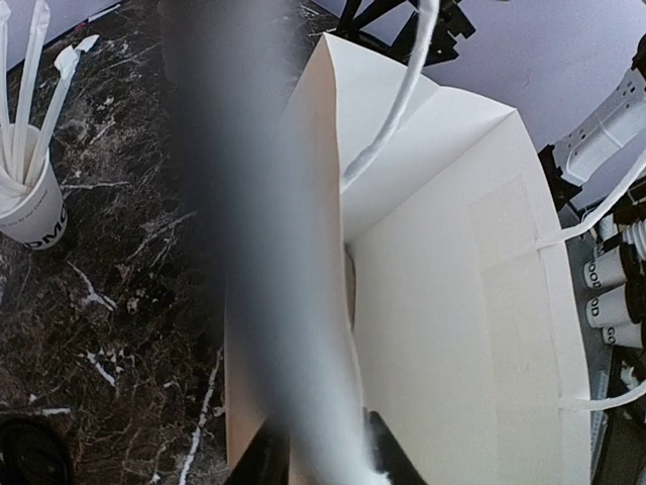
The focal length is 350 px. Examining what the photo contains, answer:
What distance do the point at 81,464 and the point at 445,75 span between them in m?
0.851

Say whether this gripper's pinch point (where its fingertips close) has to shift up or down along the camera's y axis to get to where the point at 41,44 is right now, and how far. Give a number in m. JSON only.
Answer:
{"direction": "up", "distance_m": 0.196}

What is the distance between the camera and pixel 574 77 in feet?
1.574

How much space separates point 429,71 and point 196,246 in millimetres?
601

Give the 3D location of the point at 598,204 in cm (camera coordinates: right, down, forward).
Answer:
(68.3, -9.5, 63.7)

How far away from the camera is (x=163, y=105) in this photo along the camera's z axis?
38.0 centimetres

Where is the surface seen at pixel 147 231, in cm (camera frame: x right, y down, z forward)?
(-17.0, -1.2, 32.6)

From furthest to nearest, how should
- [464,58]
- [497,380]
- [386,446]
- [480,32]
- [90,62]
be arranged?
[464,58], [480,32], [90,62], [497,380], [386,446]

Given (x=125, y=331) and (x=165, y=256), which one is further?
(x=165, y=256)

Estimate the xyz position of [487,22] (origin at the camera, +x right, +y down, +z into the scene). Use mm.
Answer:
(324, -416, 504)

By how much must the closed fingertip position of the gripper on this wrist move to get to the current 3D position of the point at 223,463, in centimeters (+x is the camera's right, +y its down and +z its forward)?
(-8.9, 15.4, 18.4)

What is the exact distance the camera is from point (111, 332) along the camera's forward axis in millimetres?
281

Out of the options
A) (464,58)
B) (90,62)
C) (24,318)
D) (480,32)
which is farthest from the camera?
(464,58)

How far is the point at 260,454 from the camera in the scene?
0.227 ft

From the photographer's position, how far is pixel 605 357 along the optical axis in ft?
1.827

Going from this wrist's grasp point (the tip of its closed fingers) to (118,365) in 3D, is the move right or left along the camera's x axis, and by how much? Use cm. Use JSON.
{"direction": "left", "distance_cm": 18.5}

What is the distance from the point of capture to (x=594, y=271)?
57.9cm

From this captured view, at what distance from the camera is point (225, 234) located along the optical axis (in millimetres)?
357

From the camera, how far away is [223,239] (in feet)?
1.160

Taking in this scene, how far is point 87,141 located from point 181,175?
0.126 metres

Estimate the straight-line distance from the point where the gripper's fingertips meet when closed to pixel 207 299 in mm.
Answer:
258

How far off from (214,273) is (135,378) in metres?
0.131

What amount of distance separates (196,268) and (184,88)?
242mm

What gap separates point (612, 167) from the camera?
1.829 feet

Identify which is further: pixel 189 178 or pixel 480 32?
pixel 480 32

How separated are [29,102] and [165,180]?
0.176m

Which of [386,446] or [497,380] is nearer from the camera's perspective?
[386,446]
